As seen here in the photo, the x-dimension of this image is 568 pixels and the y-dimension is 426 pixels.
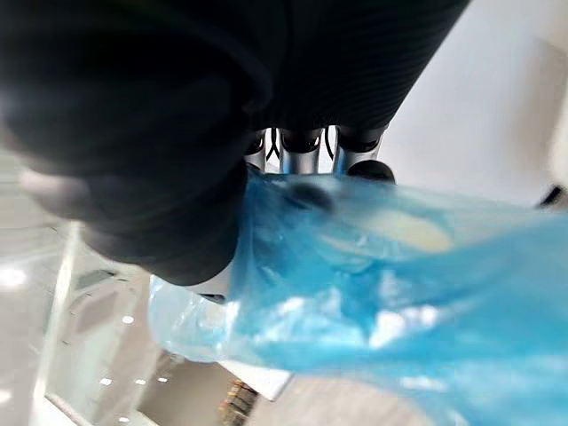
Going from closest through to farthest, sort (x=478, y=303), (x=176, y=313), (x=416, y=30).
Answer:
(x=416, y=30), (x=478, y=303), (x=176, y=313)

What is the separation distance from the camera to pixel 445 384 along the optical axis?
6.6 cm

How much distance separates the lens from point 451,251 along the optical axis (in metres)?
0.070

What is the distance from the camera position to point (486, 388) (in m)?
0.063

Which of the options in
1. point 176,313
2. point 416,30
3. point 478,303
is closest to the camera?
point 416,30

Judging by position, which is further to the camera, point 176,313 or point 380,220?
point 176,313

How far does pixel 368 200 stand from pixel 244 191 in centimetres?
3.9

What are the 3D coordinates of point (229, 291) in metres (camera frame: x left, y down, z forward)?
(0.014, 0.020, 0.081)

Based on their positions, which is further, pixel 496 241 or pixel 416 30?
pixel 496 241

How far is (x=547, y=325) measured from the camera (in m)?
0.060

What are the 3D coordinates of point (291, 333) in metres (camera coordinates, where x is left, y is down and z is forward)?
(-0.004, 0.031, 0.076)

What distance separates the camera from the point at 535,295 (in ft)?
0.207

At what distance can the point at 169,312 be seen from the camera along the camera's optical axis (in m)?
0.100

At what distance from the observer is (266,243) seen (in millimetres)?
79

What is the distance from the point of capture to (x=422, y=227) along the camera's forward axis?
0.074m

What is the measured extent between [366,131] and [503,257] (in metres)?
0.049

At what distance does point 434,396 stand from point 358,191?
2.29 inches

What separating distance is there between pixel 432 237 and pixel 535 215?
0.109ft

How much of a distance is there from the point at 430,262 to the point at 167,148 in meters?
0.068

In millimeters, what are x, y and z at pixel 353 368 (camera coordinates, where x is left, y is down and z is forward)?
(-21, 39, 73)

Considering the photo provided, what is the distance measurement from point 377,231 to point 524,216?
0.141 ft

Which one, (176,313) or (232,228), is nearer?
(232,228)

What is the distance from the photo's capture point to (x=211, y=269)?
0.069 meters
